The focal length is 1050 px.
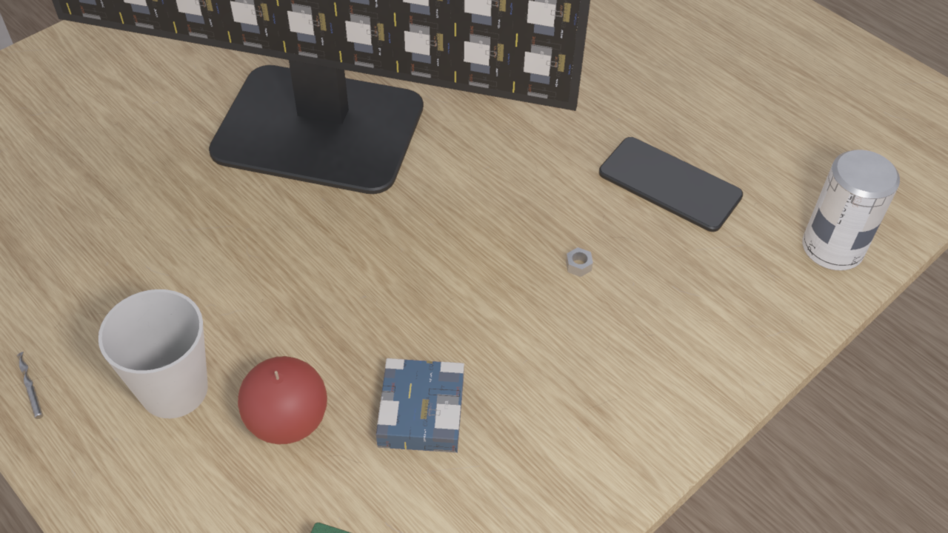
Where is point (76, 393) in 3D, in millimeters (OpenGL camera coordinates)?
(-381, -122, -1012)

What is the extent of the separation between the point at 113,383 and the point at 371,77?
49.5cm

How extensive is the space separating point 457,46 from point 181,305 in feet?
1.249

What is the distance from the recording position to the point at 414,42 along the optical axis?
109.4cm

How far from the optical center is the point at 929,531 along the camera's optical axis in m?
1.818

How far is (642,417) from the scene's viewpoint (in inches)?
39.59

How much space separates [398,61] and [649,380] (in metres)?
0.424

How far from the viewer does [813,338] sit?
106.5cm

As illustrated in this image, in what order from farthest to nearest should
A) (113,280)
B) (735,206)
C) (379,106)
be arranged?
(379,106)
(735,206)
(113,280)

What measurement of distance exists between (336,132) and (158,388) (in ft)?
1.333

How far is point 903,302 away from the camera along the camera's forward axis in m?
2.122

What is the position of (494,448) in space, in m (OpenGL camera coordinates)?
(0.019, -0.169, -0.983)

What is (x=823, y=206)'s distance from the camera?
1074mm

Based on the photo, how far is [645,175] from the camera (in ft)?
3.903

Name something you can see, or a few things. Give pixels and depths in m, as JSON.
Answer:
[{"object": "box", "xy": [421, 406], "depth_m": 0.979}]

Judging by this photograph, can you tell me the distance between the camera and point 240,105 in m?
1.247

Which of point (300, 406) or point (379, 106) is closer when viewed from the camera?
point (300, 406)
